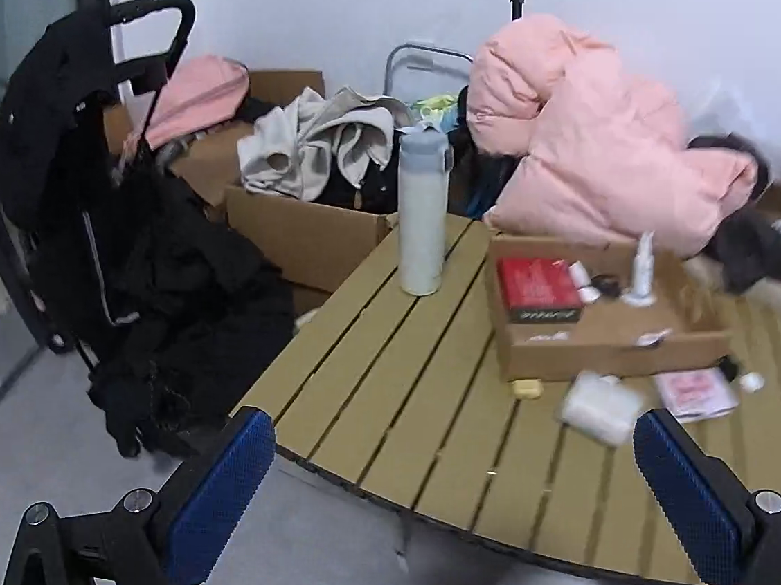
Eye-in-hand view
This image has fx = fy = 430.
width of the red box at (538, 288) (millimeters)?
Approximately 106 mm.
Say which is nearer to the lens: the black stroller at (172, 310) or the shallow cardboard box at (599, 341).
The shallow cardboard box.
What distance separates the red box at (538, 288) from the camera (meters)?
Approximately 0.561 m.
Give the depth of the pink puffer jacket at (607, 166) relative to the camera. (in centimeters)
Approximately 61.2 cm.
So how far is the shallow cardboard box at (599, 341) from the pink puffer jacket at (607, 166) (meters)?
Approximately 0.307 m.
